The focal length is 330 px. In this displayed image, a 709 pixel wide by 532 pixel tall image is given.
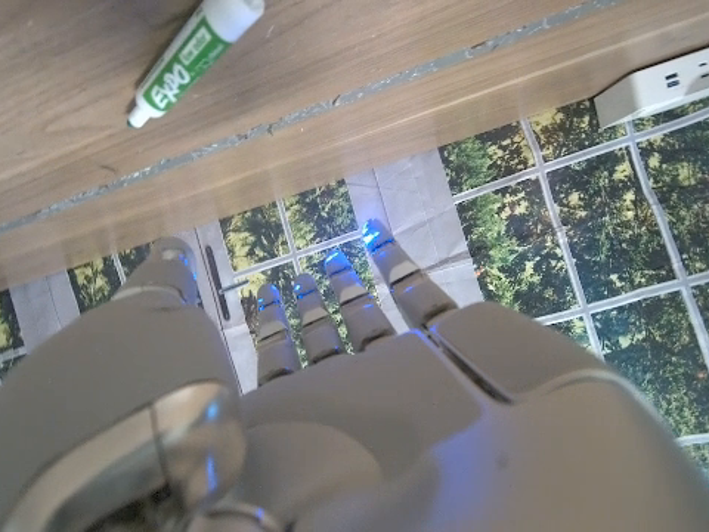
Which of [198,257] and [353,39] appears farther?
[198,257]

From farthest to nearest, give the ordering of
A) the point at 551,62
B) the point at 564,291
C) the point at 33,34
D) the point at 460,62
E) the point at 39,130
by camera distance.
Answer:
the point at 564,291, the point at 551,62, the point at 460,62, the point at 39,130, the point at 33,34

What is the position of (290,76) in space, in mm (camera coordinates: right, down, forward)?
(-43, -115, 218)

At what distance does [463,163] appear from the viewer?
0.525 metres

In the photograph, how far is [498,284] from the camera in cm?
52.2

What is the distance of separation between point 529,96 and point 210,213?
0.443 metres

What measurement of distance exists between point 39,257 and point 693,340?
0.924m

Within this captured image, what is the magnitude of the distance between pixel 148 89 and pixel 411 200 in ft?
1.357

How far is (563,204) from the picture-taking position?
51.5 cm

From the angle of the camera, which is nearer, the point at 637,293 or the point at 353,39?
the point at 353,39

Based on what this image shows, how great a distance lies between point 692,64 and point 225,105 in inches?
21.13

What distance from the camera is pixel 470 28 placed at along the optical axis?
0.773ft

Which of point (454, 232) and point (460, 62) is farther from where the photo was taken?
point (454, 232)

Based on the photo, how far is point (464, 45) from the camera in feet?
0.828

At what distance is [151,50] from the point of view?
15.7cm

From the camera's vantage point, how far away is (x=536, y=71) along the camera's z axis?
0.349 metres

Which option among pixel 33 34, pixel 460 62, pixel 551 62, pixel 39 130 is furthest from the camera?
pixel 551 62

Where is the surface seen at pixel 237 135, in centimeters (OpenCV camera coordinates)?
(-9.9, -10.1, 27.1)

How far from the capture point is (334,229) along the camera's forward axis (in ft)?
1.775

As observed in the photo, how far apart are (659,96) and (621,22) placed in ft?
0.660

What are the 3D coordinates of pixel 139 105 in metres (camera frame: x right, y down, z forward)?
(-0.124, -0.085, 0.180)

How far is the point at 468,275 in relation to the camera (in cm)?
52.5

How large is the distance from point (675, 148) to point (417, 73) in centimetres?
45.0
